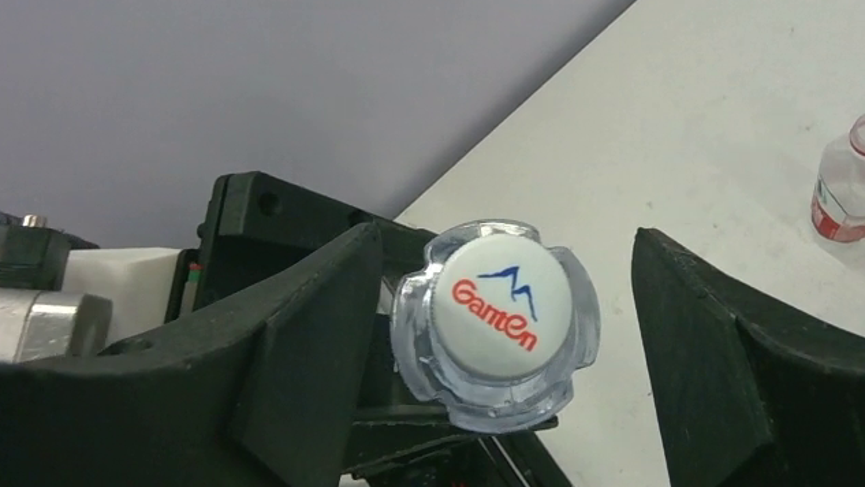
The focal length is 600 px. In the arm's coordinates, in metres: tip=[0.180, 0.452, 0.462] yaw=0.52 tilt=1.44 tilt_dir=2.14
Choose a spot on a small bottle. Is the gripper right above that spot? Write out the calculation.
Small bottle: pixel (860, 168)
Where the gripper would land: (698, 446)
Error right in the image ≈ 0.162 m
Error up in the image ≈ 0.170 m
Image right, in the arm's axes = (cos(yaw), sin(yaw)) = (cos(0.52), sin(0.52)) = (0.868, 0.497)
Image up, in the arm's axes = (-sin(yaw), cos(yaw)) = (-0.497, 0.868)
Move = error right × image right + error up × image up = 0.162 × (0.868, 0.497) + 0.170 × (-0.497, 0.868) = (0.056, 0.228) m
Goal = tip + move = (0.180, 0.452) + (0.056, 0.228) = (0.236, 0.680) m
Distance to move = √(0.056² + 0.228²) = 0.235 m
Lined up (within 0.02 m)? 0.235 ≥ 0.02, so no
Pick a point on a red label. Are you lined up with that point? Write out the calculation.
Red label: pixel (510, 323)
Where the gripper would land: (698, 446)
Error right in the image ≈ 0.007 m, ignoring height (the point only appears left of the landing spot because of the viewpoint)
Error up in the image ≈ -0.027 m, ignoring height (the point only appears above the landing spot because of the viewpoint)
Image right, in the arm's axes = (cos(yaw), sin(yaw)) = (cos(0.52), sin(0.52)) = (0.868, 0.497)
Image up, in the arm's axes = (-sin(yaw), cos(yaw)) = (-0.497, 0.868)
Move = error right × image right + error up × image up = 0.007 × (0.868, 0.497) + (-0.027) × (-0.497, 0.868) = (0.019, -0.020) m
Goal = tip + move = (0.180, 0.452) + (0.019, -0.020) = (0.199, 0.432) m
Distance to move = √(0.019² + (-0.020)²) = 0.028 m
Lined up (within 0.02 m)? 0.028 ≥ 0.02, so no
